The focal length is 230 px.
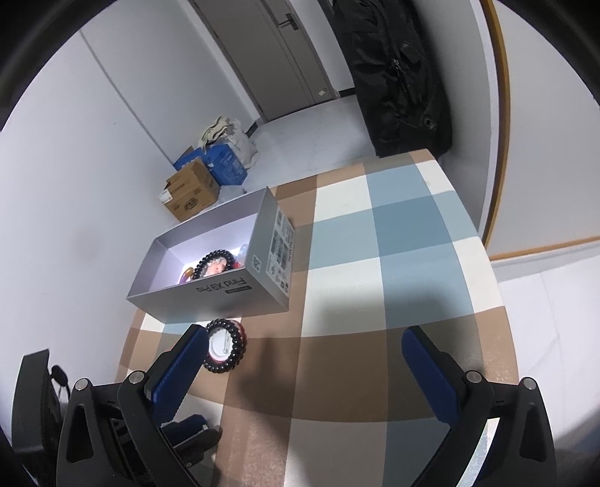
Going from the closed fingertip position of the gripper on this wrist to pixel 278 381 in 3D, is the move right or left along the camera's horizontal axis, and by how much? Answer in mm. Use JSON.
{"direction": "left", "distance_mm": 21}

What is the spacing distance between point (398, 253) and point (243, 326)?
0.15 metres

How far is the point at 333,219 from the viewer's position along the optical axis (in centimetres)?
23.4

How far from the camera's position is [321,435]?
0.12 m

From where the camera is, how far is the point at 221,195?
3.748 feet

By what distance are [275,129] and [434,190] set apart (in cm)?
212.6

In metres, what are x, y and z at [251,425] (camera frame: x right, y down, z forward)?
(-0.041, 0.122, 0.135)

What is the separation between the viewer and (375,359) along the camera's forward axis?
13.6 cm

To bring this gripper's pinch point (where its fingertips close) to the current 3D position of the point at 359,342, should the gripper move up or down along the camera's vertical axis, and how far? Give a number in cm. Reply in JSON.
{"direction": "down", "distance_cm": 2.0}

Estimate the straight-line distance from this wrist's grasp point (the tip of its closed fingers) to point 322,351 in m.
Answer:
0.04

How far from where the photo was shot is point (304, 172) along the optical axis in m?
1.18

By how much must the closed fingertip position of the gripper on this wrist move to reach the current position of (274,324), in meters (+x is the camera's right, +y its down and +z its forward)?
(-0.028, 0.017, 0.055)

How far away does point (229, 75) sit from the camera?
1.71 meters

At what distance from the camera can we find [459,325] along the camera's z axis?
122 mm

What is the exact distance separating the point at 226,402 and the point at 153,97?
167.4cm

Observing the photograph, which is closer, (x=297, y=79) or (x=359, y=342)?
(x=359, y=342)

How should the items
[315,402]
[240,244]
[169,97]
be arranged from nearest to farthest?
[315,402], [240,244], [169,97]

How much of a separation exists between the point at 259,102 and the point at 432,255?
8.496 ft

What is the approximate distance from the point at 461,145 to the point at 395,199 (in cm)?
26.9

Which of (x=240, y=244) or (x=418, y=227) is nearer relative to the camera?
(x=418, y=227)

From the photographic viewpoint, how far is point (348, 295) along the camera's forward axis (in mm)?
174

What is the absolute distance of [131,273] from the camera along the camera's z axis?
0.87m

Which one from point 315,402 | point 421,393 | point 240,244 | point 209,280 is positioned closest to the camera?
point 421,393

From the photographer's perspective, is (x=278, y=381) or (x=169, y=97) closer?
(x=278, y=381)

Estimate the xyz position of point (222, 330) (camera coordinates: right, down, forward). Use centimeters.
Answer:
(-7.8, 6.6, 19.7)

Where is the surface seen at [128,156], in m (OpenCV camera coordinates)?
(-0.931, -0.543, 0.851)

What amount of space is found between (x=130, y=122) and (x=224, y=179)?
0.71 m
